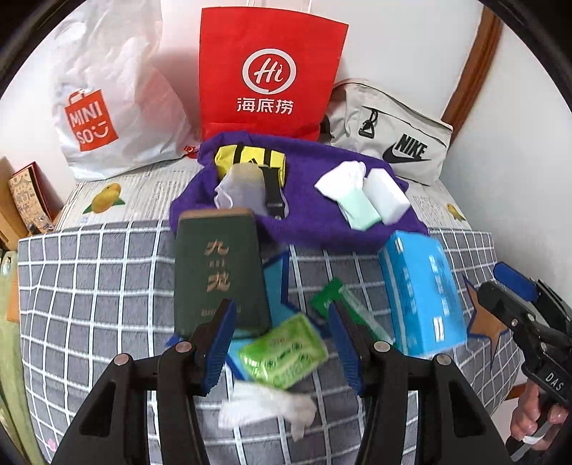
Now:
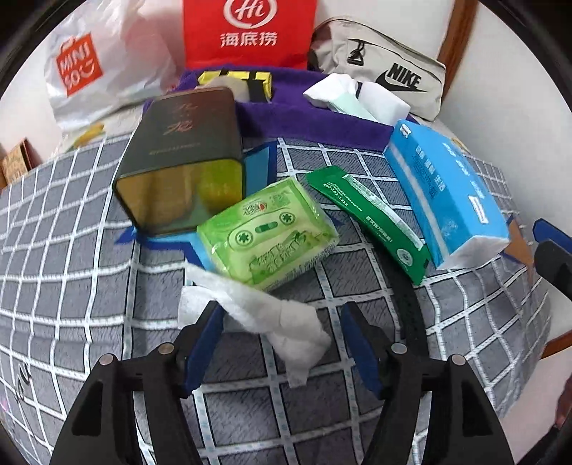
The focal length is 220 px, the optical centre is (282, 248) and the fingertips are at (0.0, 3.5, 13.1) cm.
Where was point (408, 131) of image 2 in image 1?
[401, 248]
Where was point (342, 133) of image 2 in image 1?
[344, 243]
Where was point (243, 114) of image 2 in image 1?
[262, 229]
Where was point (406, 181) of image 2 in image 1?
[391, 288]
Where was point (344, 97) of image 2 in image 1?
[352, 195]
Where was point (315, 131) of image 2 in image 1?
[321, 242]
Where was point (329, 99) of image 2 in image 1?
[338, 198]
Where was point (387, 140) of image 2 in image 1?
[382, 245]
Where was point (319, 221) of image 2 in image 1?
[317, 347]
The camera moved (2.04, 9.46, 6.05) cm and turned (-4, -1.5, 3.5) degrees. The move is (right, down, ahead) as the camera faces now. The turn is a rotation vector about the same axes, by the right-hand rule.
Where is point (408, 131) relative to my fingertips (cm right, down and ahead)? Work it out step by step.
Same point in image 1: (401, 248)
Lens distortion: too large to triangulate
Depth ≈ 17.5 cm
Right of the camera ≈ 13.0 cm
Down from the camera ≈ -12.1 cm
From the fingertips = (right, down, depth) - fingertips = (13.0, -12.1, 17.5) - (0.0, 3.5, 13.1) = (13.0, -15.6, 4.4) cm
Between the fingers? no
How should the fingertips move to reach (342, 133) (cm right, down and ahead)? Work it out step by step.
Same point in image 1: (344, 243)
Lens distortion: too large to triangulate
Depth ≈ 20.9 cm
Right of the camera ≈ 6.5 cm
Down from the camera ≈ -12.4 cm
From the fingertips = (right, down, depth) - fingertips = (6.5, -12.4, 20.9) - (0.0, 3.5, 13.1) = (6.5, -15.9, 7.8) cm
Between the fingers? no
